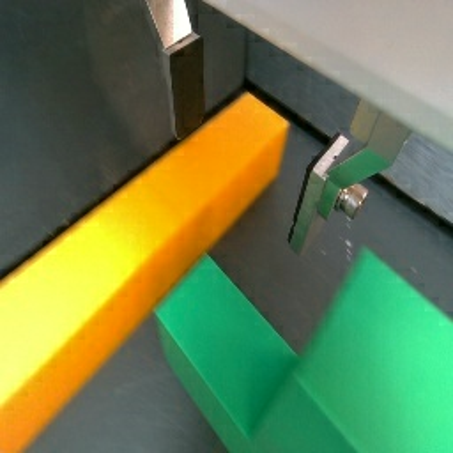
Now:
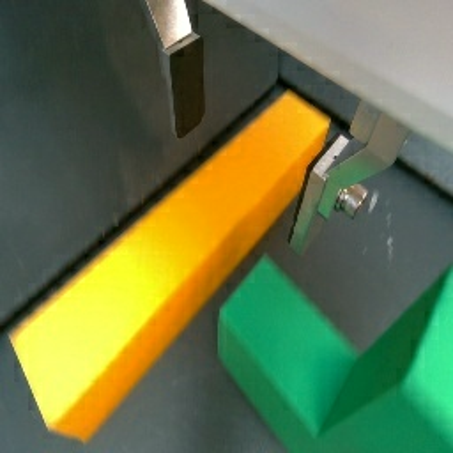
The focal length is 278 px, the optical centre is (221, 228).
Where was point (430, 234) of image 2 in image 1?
[386, 236]
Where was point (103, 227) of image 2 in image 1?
[55, 225]
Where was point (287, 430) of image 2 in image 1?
[228, 432]
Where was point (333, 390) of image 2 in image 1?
[268, 390]
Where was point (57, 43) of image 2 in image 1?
[2, 31]
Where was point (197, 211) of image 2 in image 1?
[147, 210]
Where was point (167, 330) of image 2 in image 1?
[113, 330]
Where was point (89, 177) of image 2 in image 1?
[39, 174]
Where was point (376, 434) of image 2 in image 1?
[285, 434]
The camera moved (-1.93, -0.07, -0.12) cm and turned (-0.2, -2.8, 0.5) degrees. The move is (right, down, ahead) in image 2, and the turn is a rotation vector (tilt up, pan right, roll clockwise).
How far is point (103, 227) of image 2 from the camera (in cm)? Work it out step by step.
In image 1: (55, 225)
Lens distortion: small
Without the rotation = (55, 225) rotated by (0.2, 2.8, -0.5) degrees = (73, 225)
Disparity in x = 73 − 103 = -30 px
Pixels from centre = 73 − 221 = -148 px
Depth = (focal length × move right − pixels from centre × move ahead) / disparity = (278 × (-1.93) − (-148) × (-0.12)) / (-30) = (-536.54 − 17.76) / (-30) = -554.3 / (-30) = 18.5 cm
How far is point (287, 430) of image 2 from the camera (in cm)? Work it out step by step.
In image 1: (228, 432)
Lens distortion: small, but non-square pixels can throw off triangulation
Depth ≈ 11.9 cm
